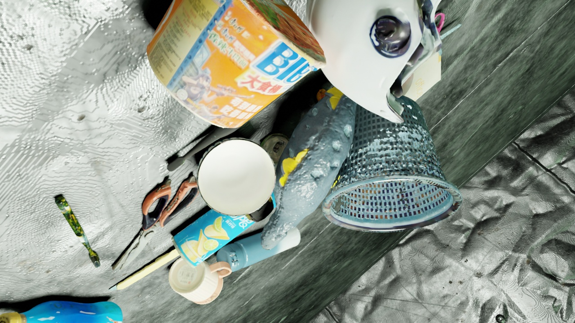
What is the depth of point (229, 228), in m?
0.713
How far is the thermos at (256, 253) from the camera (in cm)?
97.2
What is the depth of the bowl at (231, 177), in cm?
62.6
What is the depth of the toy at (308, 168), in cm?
64.9
